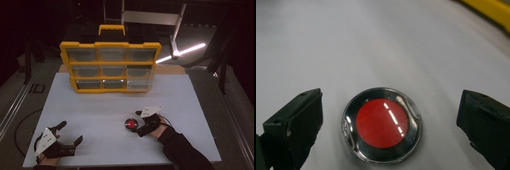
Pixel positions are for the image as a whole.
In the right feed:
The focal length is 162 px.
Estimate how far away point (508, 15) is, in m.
0.184
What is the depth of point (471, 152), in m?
0.117
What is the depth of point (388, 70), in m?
0.164
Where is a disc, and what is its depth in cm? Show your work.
Position in the image: (382, 124)
Endpoints: (342, 125), (421, 125)
Size in pixels = 421 - 342 = 79 px
Physical size: about 6.0 cm
Distance = focal length * physical size / size in pixels = 162 * 6.0 / 79 = 12.3 cm
